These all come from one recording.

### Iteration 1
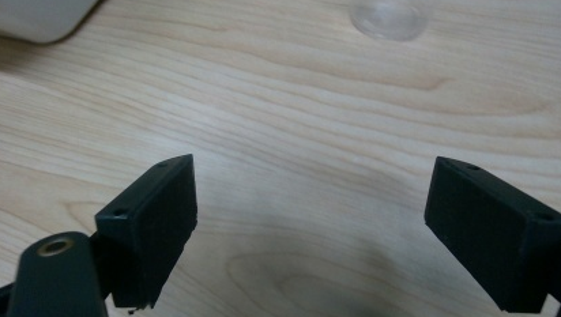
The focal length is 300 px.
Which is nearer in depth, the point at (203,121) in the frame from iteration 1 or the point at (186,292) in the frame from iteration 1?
point at (186,292) in the frame from iteration 1

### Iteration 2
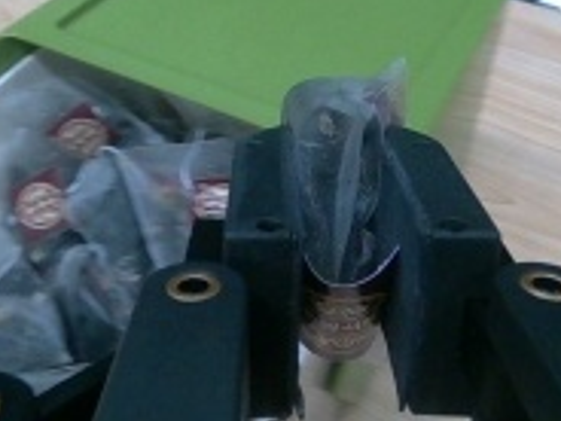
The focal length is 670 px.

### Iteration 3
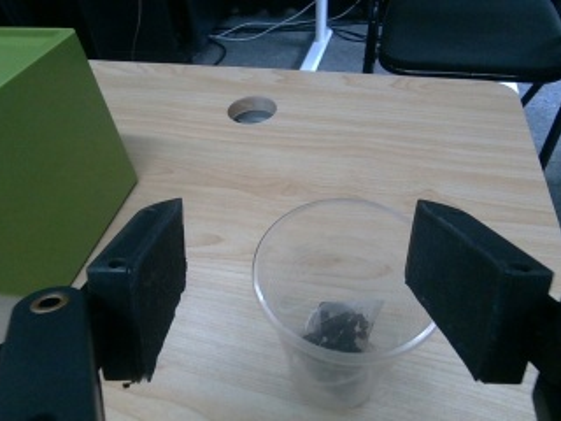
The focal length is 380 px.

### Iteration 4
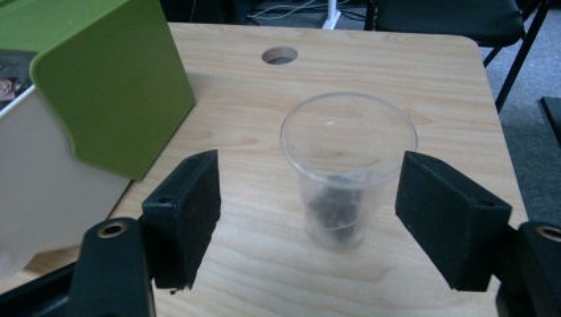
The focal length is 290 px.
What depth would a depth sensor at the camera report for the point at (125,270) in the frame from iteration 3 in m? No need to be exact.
0.07
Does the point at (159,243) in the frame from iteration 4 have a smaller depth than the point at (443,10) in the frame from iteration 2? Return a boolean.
True

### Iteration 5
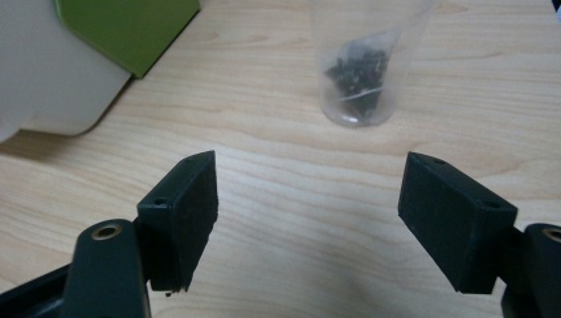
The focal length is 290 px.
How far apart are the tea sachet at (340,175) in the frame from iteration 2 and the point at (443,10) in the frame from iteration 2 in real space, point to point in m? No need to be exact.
0.15
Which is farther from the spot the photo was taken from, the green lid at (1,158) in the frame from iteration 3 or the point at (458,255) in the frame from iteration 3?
green lid at (1,158) in the frame from iteration 3
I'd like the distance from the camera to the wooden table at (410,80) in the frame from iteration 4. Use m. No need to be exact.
0.33
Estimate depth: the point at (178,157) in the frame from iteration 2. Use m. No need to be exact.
0.20
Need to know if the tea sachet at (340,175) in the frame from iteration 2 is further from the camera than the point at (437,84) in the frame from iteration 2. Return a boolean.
False
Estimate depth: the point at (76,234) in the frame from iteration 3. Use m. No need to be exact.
0.25
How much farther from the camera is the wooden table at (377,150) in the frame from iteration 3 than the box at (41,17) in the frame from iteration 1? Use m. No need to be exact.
0.17
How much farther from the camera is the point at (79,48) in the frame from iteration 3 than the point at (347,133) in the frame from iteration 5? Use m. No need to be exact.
0.05
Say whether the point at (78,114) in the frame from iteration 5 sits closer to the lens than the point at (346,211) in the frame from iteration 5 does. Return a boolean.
False
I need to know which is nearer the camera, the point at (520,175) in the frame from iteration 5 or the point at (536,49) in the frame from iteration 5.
point at (520,175) in the frame from iteration 5
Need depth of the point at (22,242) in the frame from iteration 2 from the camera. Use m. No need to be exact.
0.21
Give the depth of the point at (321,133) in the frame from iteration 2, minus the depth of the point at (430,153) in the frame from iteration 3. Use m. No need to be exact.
-0.22
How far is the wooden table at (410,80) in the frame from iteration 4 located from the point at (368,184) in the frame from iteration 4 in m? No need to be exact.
0.25
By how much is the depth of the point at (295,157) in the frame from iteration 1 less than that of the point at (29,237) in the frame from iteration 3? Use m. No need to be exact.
0.07
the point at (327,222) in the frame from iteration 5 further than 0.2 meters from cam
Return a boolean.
False
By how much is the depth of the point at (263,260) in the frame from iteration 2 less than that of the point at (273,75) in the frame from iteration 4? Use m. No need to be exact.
0.28
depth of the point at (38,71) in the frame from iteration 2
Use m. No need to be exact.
0.23
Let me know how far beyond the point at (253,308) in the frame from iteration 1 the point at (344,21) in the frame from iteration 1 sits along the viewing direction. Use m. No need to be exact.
0.08
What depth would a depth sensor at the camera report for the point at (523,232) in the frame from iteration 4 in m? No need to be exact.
0.06
